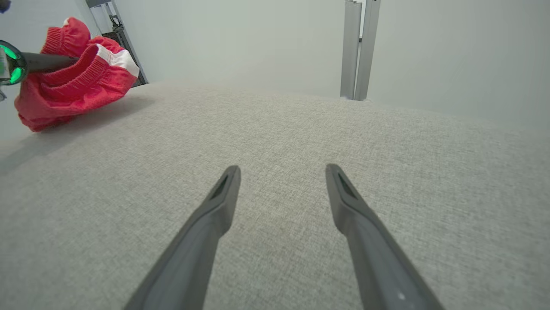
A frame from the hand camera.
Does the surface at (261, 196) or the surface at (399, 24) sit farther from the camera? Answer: surface at (399, 24)
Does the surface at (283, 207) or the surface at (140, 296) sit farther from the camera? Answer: surface at (283, 207)
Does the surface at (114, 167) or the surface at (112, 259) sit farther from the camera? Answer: surface at (114, 167)
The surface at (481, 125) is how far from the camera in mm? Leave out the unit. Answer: 205
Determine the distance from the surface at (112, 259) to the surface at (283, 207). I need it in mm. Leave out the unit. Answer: 108
